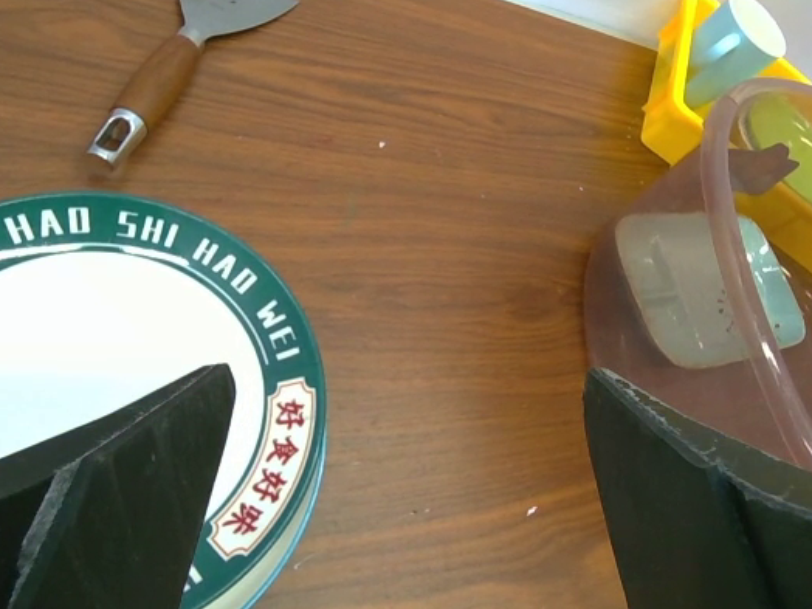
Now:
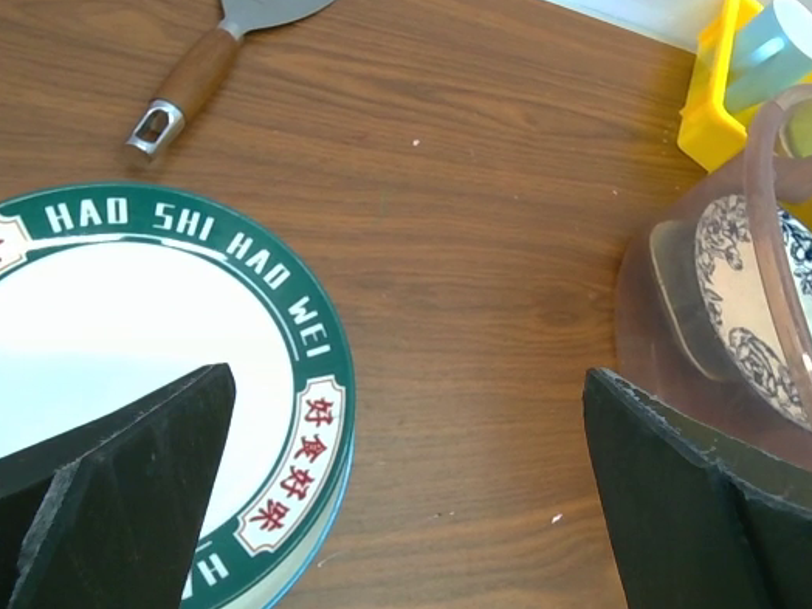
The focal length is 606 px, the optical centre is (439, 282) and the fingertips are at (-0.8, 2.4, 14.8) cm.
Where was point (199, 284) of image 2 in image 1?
[163, 291]
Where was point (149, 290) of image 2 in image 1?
[114, 299]
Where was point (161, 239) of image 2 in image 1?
[125, 247]
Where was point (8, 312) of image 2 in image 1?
out of view
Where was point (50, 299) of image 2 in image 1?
[11, 311]
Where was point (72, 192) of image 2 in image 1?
[31, 203]
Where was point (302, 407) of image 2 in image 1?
[273, 410]
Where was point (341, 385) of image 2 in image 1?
[311, 386]
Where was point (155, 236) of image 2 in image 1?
[119, 244]
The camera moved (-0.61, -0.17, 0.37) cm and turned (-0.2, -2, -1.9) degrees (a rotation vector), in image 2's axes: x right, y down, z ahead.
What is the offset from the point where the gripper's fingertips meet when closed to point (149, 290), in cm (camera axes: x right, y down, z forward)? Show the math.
In image 1: (114, 299)
Lens distortion: small
Corrected for the turn = (114, 299) rotated by (0.2, 2, 1.9) degrees = (140, 286)
Shift in x = 140 - 149 = -9 px, too small to triangulate
Depth by eye ≈ 29.3 cm
Right of the camera = (x - centre x) * depth / focal length = (149 - 439) * 29.3 / 606 = -14.0 cm
Down from the camera = (y - centre y) * depth / focal length = (290 - 282) * 29.3 / 606 = 0.4 cm
From the fingertips = (right, down, depth) - fingertips = (-14.0, 0.4, 29.3) - (-0.8, 2.4, 14.8) = (-13.2, -2.0, 14.5) cm
Would the fingertips close on that exact spot? no
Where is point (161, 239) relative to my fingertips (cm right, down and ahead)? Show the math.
In image 1: (125, 247)
Lens distortion: small
Corrected for the turn = (125, 247) rotated by (0.2, 2, 1.9) degrees = (153, 236)
Shift in x = 153 - 161 = -8 px, too small to triangulate
Depth by eye ≈ 29.8 cm
Right of the camera = (x - centre x) * depth / focal length = (161 - 439) * 29.8 / 606 = -13.7 cm
Down from the camera = (y - centre y) * depth / focal length = (239 - 282) * 29.8 / 606 = -2.1 cm
From the fingertips = (right, down, depth) - fingertips = (-13.7, -2.1, 29.8) - (-0.8, 2.4, 14.8) = (-12.9, -4.5, 15.0) cm
Would the fingertips close on that exact spot? no
